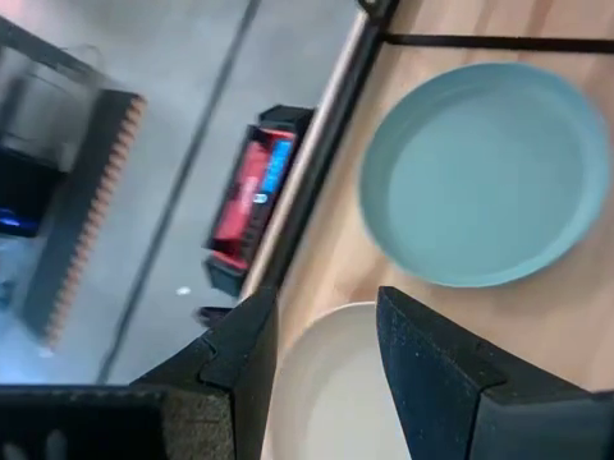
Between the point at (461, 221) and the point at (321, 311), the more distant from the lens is the point at (321, 311).
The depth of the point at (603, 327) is 0.279 meters.
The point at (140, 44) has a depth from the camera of 2.407 meters.
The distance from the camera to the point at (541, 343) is 0.296 meters.
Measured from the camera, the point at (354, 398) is 0.359 meters away.
